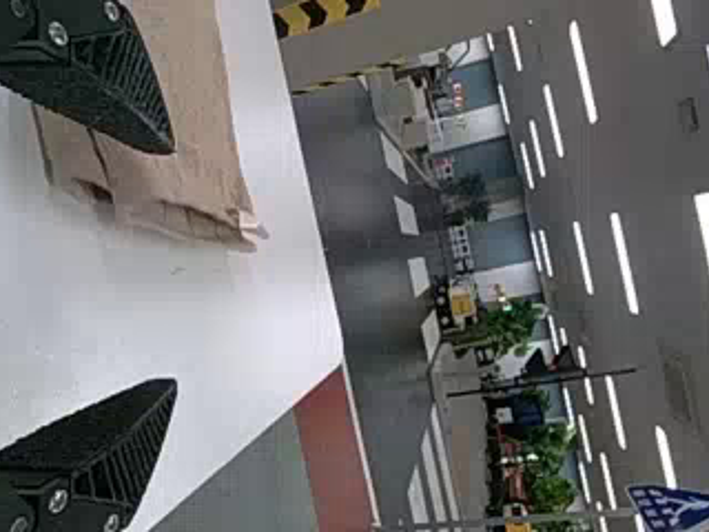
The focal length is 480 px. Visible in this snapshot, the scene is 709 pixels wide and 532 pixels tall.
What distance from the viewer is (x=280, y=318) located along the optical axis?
484 mm

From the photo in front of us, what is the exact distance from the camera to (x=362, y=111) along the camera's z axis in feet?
19.83

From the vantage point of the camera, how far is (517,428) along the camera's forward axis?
12.47m

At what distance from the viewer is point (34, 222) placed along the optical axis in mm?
249

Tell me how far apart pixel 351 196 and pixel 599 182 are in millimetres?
3909

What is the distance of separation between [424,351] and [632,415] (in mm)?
3434

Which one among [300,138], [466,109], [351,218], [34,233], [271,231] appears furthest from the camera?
[466,109]

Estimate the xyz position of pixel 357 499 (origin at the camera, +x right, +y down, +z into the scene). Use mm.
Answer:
(22, 1522, 3127)

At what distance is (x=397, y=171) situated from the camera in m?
7.76

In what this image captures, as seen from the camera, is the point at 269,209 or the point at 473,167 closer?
the point at 269,209

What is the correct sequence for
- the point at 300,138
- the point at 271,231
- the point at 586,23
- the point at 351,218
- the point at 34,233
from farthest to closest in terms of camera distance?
the point at 586,23 > the point at 351,218 > the point at 300,138 > the point at 271,231 > the point at 34,233

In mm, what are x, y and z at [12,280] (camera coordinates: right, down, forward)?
(-166, 7, 234)

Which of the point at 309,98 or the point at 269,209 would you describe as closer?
the point at 269,209

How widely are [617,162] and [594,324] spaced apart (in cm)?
401.1

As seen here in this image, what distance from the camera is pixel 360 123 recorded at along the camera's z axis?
5701 millimetres

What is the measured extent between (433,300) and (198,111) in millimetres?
8335

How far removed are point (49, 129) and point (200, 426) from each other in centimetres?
21.0

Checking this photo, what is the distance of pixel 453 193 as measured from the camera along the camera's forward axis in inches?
453.67

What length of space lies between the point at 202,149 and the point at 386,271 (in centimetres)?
502.5

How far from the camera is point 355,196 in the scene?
475.3 centimetres

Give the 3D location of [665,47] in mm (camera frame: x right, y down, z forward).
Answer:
(2432, -1707, 3679)

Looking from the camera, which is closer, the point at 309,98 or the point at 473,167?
the point at 309,98

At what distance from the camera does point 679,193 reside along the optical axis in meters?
4.03
